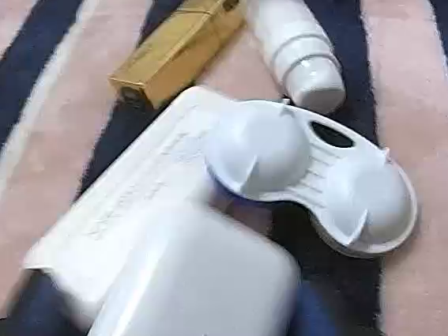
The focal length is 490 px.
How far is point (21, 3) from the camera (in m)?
0.262
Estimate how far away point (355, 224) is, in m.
0.119
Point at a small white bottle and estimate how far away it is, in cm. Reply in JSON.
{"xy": [298, 46], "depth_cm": 15.6}
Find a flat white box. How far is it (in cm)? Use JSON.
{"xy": [124, 188], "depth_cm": 13.9}
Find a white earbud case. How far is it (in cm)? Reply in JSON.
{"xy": [187, 322], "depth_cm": 10.1}
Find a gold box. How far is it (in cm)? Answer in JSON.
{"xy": [195, 30], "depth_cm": 18.4}
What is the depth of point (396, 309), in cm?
11.1
